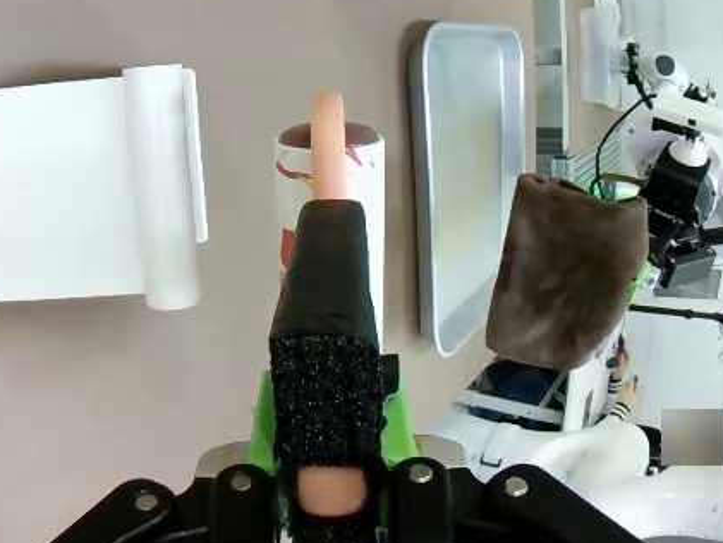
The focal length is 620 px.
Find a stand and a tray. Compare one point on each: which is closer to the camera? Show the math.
Stand: pixel (72, 188), depth ≈ 27.5 cm
Tray: pixel (471, 181), depth ≈ 73.0 cm
Depths: 27.5 < 73.0
Closer: stand
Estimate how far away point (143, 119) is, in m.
0.256
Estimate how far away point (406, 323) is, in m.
0.632
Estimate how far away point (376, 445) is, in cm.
10.5
